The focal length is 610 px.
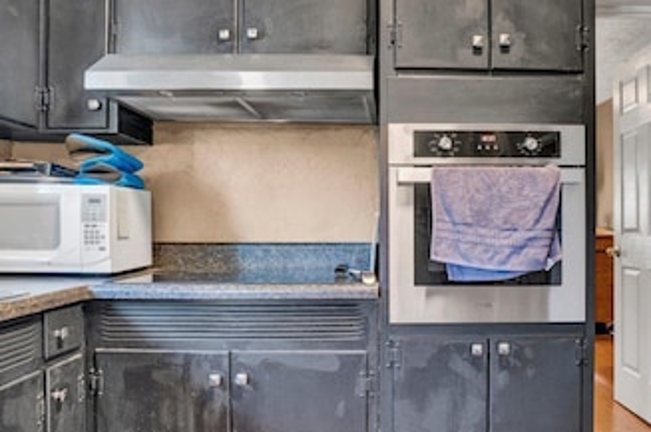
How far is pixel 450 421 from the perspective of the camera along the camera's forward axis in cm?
180

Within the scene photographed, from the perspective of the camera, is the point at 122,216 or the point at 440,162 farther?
the point at 122,216

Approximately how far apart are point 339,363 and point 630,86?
8.18 ft

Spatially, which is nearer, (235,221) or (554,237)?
(554,237)

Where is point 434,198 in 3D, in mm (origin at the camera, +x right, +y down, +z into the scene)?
(330, -52, 1776)

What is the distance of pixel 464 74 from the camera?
6.10 ft

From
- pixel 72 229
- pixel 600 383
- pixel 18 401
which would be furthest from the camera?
pixel 600 383

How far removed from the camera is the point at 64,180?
83.3 inches

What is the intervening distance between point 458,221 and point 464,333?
1.14 feet

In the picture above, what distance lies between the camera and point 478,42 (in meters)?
1.85

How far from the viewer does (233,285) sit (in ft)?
6.10

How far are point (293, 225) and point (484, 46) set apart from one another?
1.03 metres

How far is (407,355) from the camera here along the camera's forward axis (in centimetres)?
182

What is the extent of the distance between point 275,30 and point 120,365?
1193 millimetres

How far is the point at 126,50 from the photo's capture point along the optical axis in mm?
2194

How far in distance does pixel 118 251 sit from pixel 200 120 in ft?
2.17

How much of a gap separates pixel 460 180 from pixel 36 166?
1.40 m

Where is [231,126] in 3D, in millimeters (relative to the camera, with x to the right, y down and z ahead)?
(-360, -356, 2504)

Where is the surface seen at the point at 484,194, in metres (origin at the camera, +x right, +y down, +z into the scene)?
(0.47, -0.06, 1.74)

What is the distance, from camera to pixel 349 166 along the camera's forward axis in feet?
8.02

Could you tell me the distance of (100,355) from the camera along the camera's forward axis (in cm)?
191

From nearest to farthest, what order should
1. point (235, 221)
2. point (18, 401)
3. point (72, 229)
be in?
point (18, 401) < point (72, 229) < point (235, 221)

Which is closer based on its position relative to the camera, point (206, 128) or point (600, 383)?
point (206, 128)
